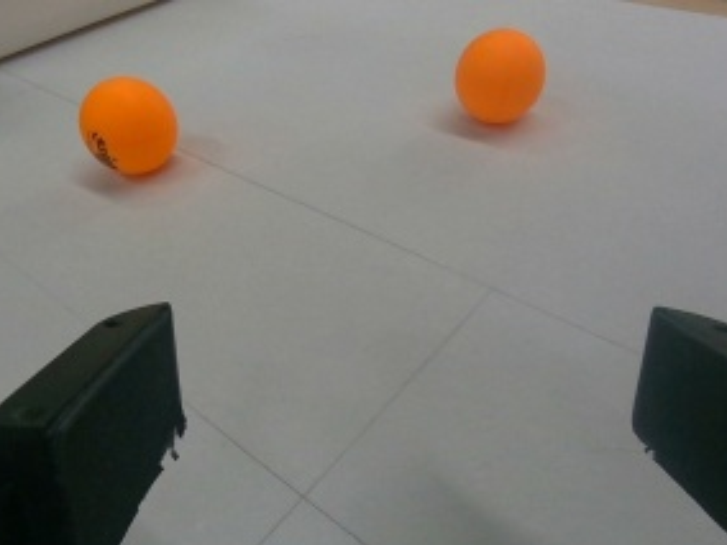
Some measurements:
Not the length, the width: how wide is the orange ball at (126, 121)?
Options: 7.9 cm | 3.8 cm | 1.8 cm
3.8 cm
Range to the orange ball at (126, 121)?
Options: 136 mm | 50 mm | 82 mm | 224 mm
224 mm
